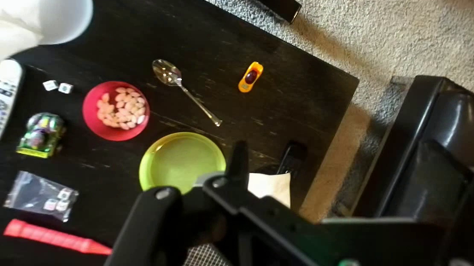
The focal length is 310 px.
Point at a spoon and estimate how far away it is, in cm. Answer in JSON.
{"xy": [177, 81], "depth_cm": 67.2}
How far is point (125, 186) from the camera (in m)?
0.704
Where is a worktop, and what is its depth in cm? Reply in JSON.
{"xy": [299, 102], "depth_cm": 76.1}
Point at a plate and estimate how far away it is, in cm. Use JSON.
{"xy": [182, 159], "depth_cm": 72.9}
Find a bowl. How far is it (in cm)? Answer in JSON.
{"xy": [91, 113], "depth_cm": 64.5}
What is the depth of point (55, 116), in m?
0.635
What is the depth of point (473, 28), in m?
1.297
